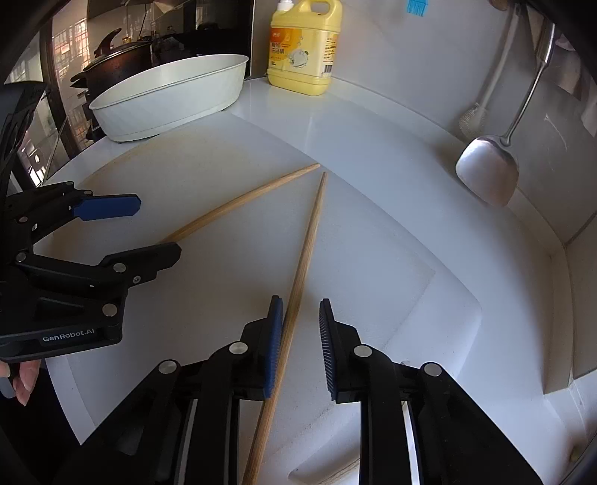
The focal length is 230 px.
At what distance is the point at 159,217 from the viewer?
0.155 m

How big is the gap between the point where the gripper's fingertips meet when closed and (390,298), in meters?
0.060

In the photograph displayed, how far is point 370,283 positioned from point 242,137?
204 millimetres

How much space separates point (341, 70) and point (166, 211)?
0.428m

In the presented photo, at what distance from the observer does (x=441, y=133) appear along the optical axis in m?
0.291

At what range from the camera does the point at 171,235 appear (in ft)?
0.481

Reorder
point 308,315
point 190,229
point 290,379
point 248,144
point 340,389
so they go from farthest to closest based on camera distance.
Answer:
point 248,144
point 190,229
point 308,315
point 290,379
point 340,389

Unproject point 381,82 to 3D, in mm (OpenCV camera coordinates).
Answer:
(149, -315, 314)

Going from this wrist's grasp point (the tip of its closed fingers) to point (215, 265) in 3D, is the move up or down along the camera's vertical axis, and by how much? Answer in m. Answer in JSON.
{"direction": "up", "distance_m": 0.030}

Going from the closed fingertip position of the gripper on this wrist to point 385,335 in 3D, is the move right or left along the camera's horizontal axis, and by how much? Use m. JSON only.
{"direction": "right", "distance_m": 0.051}

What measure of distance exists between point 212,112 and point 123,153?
137 millimetres

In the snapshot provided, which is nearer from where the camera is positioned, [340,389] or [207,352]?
[340,389]

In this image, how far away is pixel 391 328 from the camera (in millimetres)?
130

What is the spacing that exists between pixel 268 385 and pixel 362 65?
0.484m

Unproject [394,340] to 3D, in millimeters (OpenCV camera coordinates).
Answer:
(58, 53, 126)

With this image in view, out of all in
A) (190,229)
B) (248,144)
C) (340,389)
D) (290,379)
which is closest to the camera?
(340,389)

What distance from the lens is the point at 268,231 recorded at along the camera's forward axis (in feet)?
0.518

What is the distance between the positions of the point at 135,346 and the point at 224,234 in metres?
0.096

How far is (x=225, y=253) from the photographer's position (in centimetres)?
14.5

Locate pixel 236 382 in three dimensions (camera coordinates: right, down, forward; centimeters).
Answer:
(-2.0, 4.0, 6.3)

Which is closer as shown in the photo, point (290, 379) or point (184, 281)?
point (290, 379)

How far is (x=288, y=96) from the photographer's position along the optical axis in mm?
350

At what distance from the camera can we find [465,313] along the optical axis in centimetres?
14.0

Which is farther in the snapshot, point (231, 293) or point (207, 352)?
point (231, 293)

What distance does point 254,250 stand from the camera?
14.8 cm

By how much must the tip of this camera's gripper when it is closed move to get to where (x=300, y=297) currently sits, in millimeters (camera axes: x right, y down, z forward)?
(-1, -11, 6)

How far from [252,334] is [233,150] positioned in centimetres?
19.3
